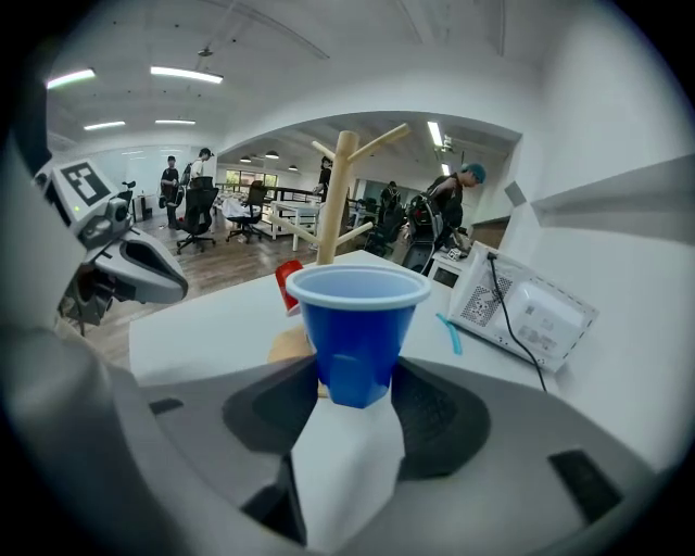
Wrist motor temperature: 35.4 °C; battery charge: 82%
Depth estimate for point 255,159, please.
approx. 13ft
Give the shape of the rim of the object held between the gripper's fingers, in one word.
Round
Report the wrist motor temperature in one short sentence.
The wrist motor temperature is 35.4 °C.
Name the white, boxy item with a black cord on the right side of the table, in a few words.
A microwave oven
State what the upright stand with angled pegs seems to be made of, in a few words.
Light-coloured wood
how far is it the spot @ 336,201 to point 238,209
approx. 10ft
